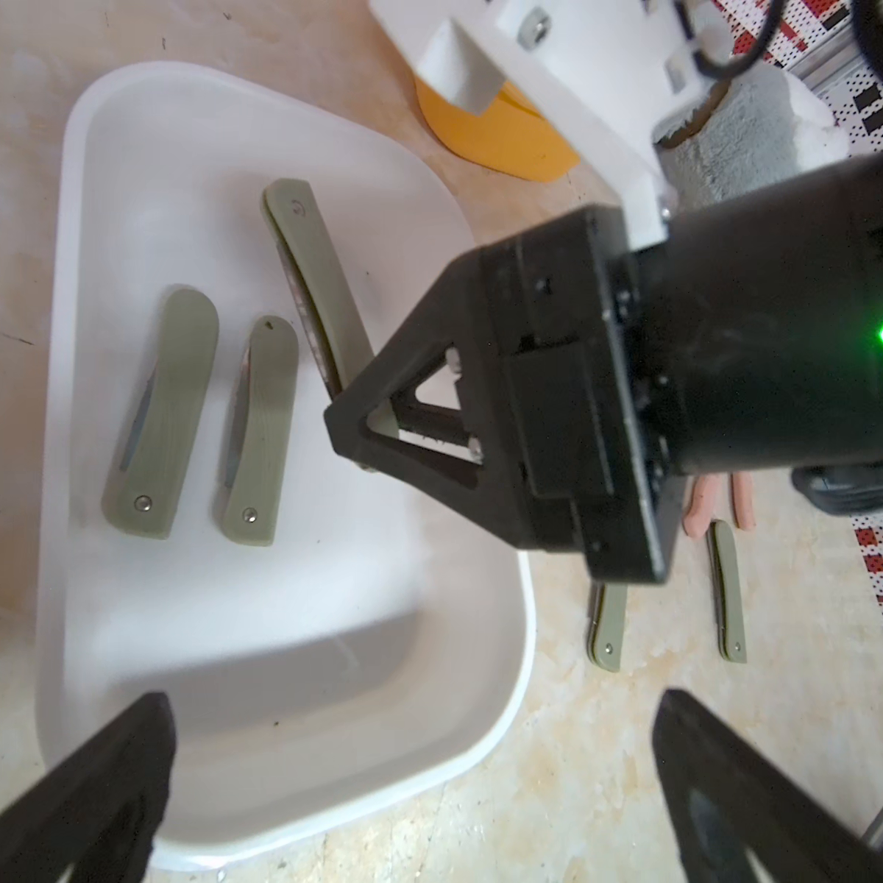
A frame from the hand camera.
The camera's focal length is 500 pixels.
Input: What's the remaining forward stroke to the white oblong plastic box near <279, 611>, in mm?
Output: Approximately 95 millimeters.
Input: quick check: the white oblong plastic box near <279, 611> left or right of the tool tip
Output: Left.
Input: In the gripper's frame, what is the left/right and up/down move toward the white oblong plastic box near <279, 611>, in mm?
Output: 55 millimeters to the left / 70 millimeters down.
